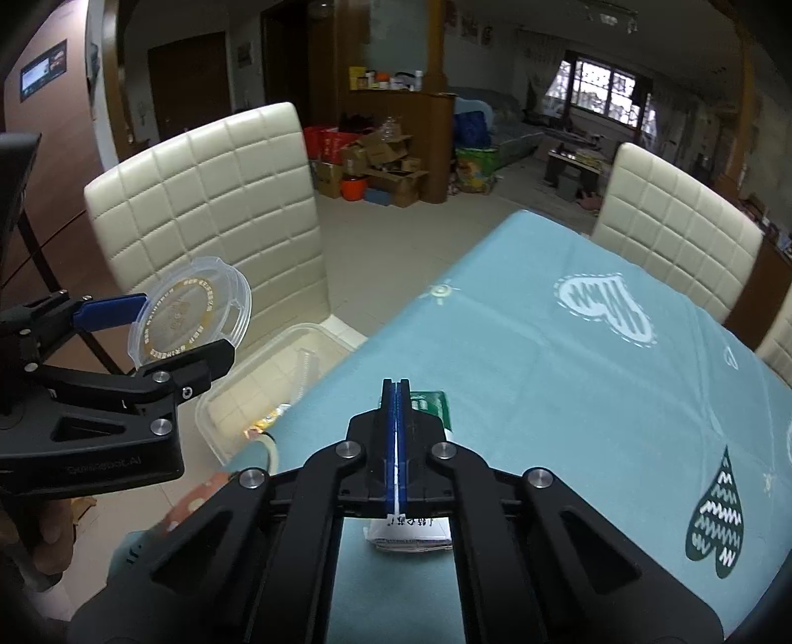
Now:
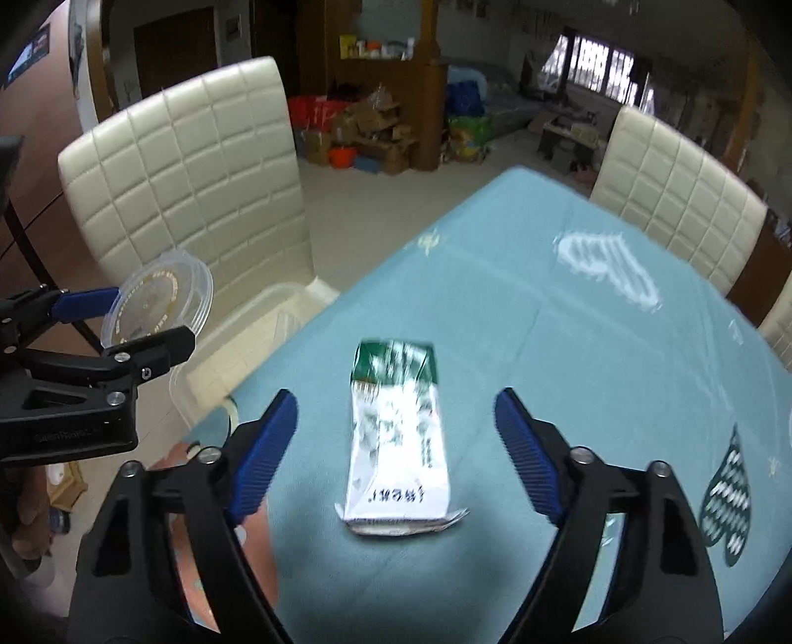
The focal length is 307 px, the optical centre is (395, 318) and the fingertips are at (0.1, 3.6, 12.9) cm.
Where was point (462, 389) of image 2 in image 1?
[470, 427]
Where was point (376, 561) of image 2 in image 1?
[394, 575]
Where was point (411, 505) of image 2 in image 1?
[423, 528]
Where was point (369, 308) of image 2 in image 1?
[389, 354]
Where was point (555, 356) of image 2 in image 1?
[552, 396]
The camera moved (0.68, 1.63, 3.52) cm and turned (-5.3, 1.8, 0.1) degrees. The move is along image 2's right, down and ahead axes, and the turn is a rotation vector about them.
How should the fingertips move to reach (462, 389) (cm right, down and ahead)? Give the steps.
In image 1: (470, 427)
Lens distortion: small
Corrected for the turn = (470, 427) rotated by (5.3, -1.8, -0.1) degrees = (458, 395)
Disparity in y = 395 − 389 = 6 px, too small to triangulate
Depth ≈ 20.5 cm
Right of the camera ≈ 4.7 cm
Down from the camera ≈ 4.9 cm
Offset = (right, down, depth) − fingertips = (4.7, 4.9, 20.5) − (0.1, 3.6, 12.9) = (4.6, 1.3, 7.6) cm
Would closing now pinch that exact spot? no
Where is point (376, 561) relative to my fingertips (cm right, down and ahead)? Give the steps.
In image 1: (394, 575)
Lens distortion: too large to triangulate
Depth ≈ 13.2 cm
Right of the camera ≈ -1.1 cm
Down from the camera ≈ 13.7 cm
Offset = (right, down, depth) − fingertips = (-1.1, 13.7, 13.2) − (0.1, 3.6, 12.9) = (-1.2, 10.1, 0.3) cm
Would closing now pinch that exact spot? no
